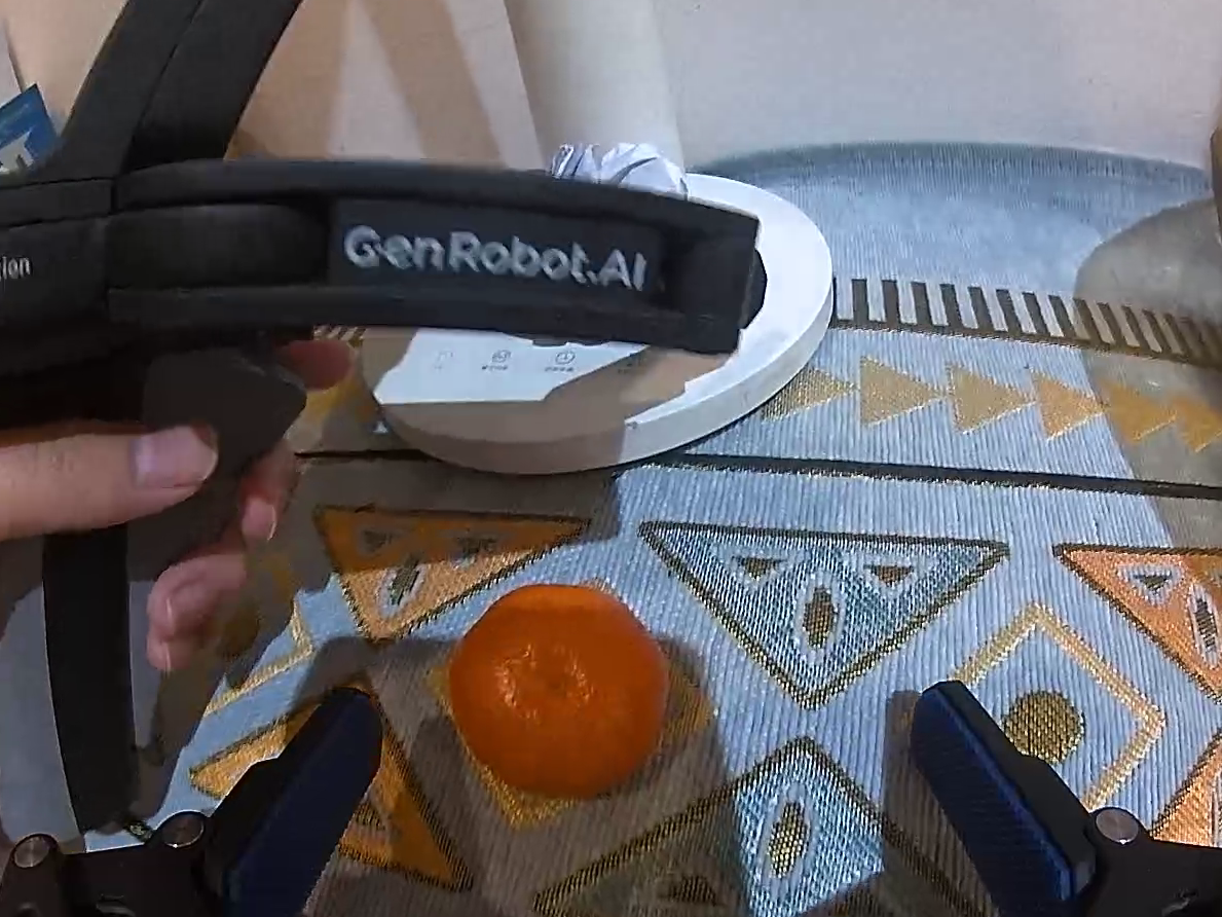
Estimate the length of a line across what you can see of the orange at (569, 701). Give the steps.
True size ~ 3.7 cm
Edges: (482, 614), (638, 771)
Size in pixels = sqrt((638 - 482)**2 + (771 - 614)**2) = 221 px
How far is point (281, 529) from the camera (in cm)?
16.4
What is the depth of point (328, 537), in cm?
15.9
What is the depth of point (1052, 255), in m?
0.19
